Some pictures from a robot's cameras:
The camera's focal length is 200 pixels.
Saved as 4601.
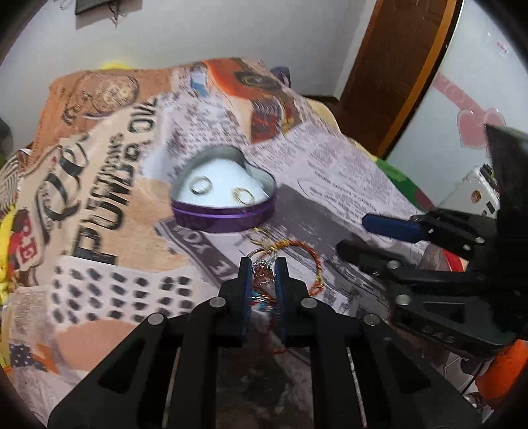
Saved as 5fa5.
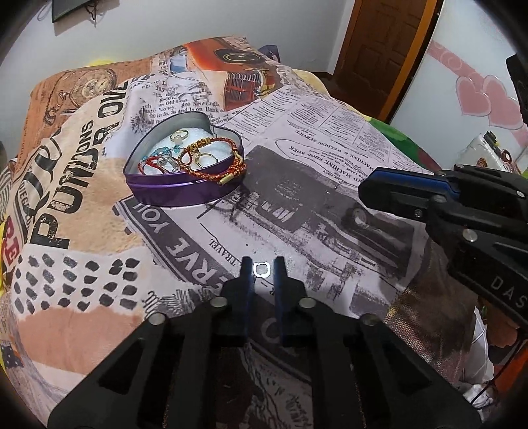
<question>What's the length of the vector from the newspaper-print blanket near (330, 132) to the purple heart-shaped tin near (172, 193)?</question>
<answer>About 18.5 centimeters</answer>
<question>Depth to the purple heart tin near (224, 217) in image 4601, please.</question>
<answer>About 17.3 centimeters</answer>
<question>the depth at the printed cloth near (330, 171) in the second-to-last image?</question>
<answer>About 26.2 centimeters</answer>
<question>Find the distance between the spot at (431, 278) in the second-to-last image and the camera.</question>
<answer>About 7.9 centimeters</answer>
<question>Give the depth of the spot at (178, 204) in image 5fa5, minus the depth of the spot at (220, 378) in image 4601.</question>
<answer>6.8 centimeters</answer>
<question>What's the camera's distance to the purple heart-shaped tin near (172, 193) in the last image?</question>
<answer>About 14.3 centimeters</answer>
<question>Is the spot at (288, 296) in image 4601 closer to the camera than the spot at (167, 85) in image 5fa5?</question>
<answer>Yep</answer>
